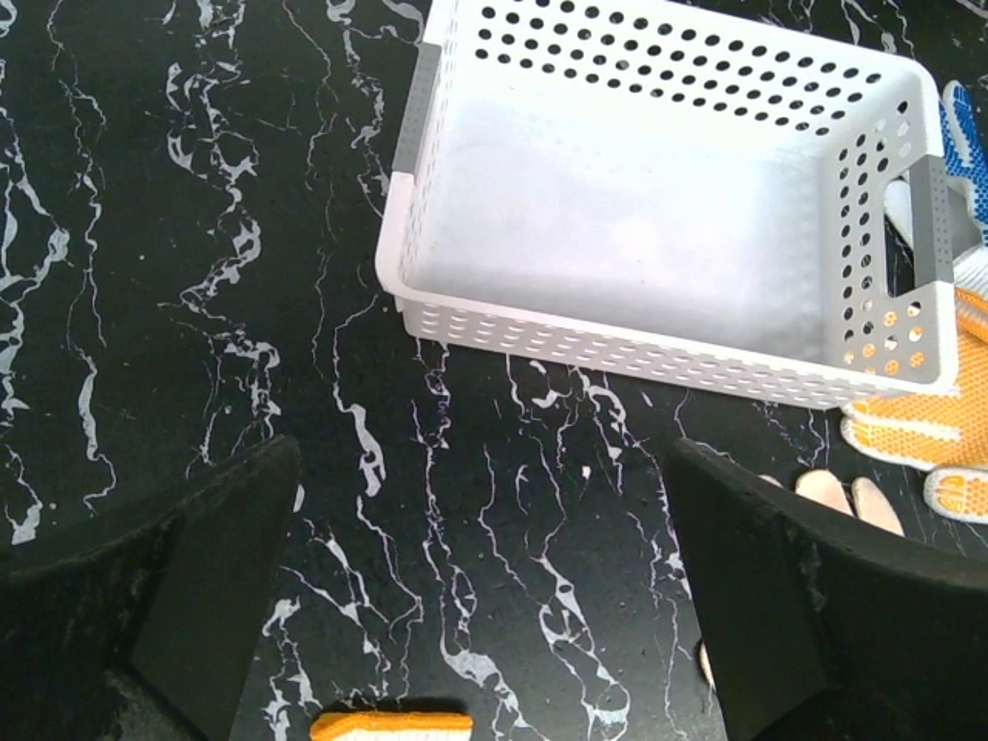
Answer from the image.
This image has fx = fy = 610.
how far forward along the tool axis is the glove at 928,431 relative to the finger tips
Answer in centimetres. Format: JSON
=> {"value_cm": 13.7}
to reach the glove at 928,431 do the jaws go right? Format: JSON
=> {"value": true}
